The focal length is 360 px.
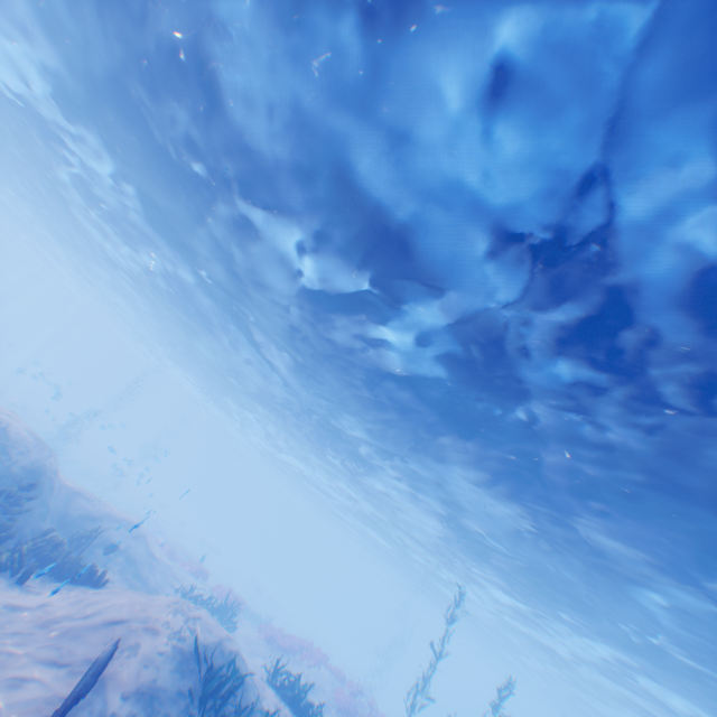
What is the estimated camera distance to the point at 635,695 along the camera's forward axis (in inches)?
917

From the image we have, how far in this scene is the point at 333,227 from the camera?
10.4 metres

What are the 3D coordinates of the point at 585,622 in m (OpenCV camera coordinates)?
(12.54, 14.58, 19.81)

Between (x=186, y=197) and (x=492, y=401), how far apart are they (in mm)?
13936

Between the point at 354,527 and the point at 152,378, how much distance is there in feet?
171

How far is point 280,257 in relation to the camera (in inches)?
518

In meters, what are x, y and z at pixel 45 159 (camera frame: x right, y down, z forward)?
(-18.75, -11.91, 21.47)

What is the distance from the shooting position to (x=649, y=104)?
4.92 m

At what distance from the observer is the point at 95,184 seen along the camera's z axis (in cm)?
1928

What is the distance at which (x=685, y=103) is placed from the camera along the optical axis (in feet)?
15.5

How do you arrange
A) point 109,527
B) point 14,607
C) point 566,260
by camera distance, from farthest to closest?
point 109,527
point 14,607
point 566,260

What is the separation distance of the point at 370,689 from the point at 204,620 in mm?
48415

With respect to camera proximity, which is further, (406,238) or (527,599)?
(527,599)

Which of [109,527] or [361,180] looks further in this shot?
[109,527]

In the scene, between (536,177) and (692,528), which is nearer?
(536,177)

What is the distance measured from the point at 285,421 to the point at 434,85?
2692 centimetres

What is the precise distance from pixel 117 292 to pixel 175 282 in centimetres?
1834

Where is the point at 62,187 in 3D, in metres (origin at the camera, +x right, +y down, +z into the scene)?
(-19.19, -11.07, 23.22)

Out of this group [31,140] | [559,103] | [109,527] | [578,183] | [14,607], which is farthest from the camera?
[31,140]

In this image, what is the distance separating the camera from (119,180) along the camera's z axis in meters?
17.2

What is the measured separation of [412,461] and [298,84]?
16.4 meters

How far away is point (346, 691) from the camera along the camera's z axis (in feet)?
68.8

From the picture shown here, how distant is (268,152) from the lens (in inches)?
391
